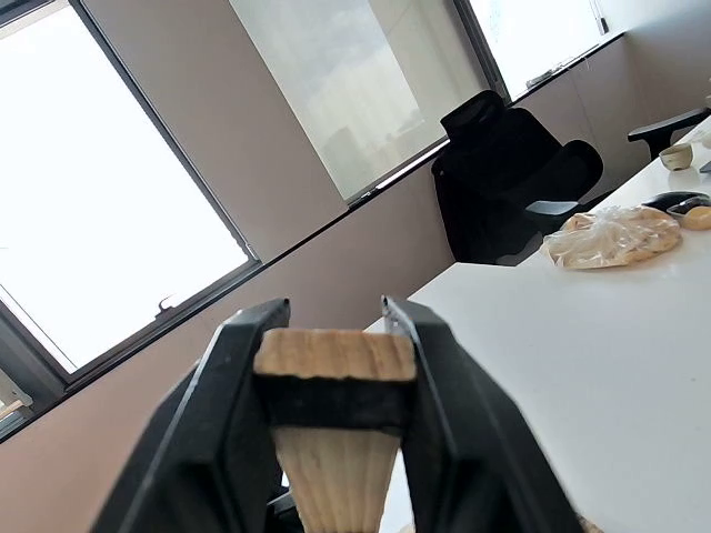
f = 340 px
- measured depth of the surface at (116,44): 1226 mm
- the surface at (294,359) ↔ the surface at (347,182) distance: 1602 mm
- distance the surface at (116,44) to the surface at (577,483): 1764 mm
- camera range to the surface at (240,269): 1452 mm
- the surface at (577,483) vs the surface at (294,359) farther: the surface at (577,483)
